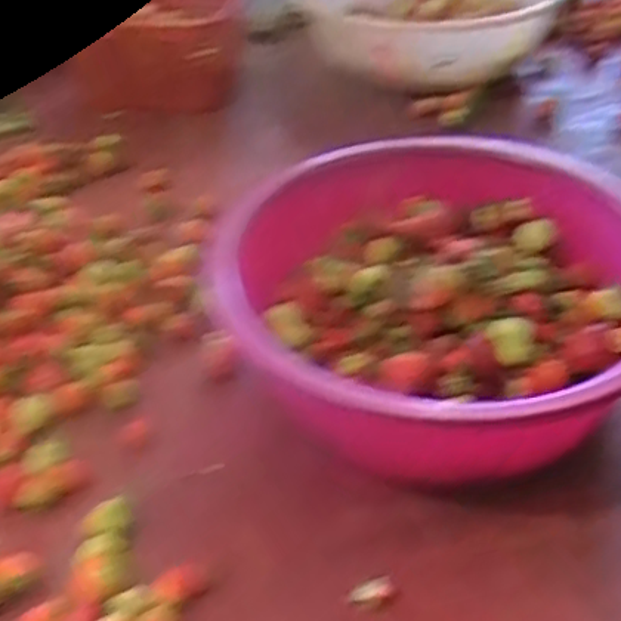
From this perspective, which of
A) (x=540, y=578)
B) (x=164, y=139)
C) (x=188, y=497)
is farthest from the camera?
(x=164, y=139)

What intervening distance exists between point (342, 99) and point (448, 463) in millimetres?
601

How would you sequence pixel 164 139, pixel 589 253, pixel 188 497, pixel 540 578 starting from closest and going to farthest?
1. pixel 540 578
2. pixel 188 497
3. pixel 589 253
4. pixel 164 139

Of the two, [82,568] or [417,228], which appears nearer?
[82,568]

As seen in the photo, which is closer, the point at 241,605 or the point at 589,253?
the point at 241,605

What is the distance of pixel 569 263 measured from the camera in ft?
2.215

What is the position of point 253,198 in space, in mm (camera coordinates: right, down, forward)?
(-44, -86, 650)

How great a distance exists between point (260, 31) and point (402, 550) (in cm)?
85.7

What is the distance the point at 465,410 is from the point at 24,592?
294 mm

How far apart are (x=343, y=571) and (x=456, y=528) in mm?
80

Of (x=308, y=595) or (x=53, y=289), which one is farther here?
(x=53, y=289)

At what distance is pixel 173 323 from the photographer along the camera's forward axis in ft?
2.310

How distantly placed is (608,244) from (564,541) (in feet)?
0.761

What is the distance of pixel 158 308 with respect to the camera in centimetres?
71.6

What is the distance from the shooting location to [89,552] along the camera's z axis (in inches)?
21.11

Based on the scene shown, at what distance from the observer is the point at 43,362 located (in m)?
0.654

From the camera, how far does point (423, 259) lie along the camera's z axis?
662mm

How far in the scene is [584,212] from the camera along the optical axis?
65.1 cm

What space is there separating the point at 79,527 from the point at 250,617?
5.08 inches

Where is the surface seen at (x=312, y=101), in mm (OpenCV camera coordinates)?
(3, -256, 1028)

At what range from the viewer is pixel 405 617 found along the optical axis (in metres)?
0.509

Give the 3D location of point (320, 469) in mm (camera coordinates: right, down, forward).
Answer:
(7, 108, 573)

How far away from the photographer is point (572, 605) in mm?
511
